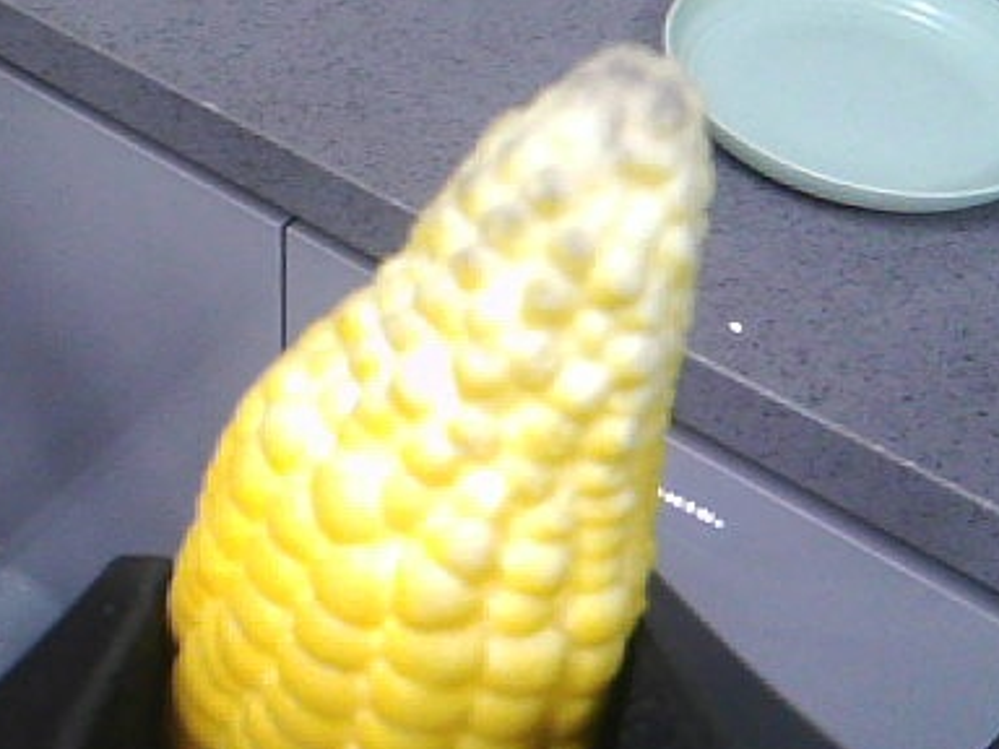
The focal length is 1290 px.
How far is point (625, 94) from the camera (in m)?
0.087
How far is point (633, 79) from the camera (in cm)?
8.8
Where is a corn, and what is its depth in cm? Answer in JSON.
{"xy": [417, 555], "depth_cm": 9.4}
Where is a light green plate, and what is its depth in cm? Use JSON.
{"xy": [867, 79], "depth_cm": 64.5}
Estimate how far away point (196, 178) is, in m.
0.681
